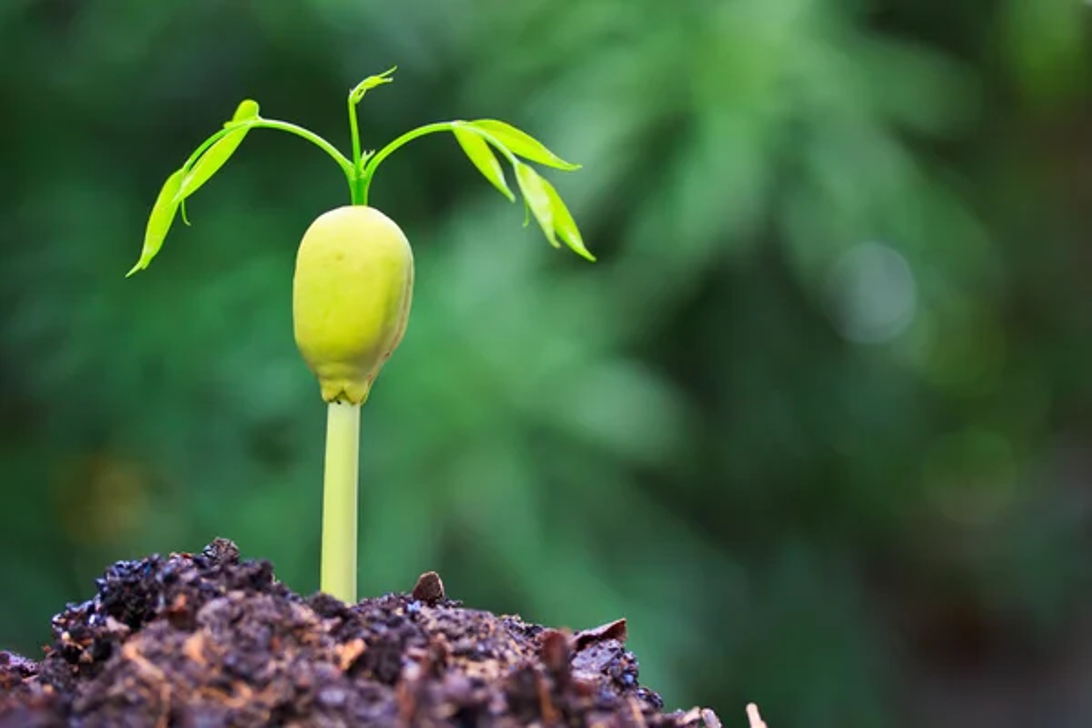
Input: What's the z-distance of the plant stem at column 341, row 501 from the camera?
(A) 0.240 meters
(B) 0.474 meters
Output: A
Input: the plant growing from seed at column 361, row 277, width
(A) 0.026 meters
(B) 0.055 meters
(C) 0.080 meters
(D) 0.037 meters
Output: B
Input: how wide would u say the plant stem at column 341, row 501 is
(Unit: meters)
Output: 0.004 meters
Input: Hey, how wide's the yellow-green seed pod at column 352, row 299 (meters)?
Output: 0.014 meters
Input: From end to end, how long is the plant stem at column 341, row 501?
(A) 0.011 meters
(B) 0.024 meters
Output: B
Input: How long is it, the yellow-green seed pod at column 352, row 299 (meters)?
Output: 0.024 meters
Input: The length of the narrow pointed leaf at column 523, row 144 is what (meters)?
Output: 0.015 meters
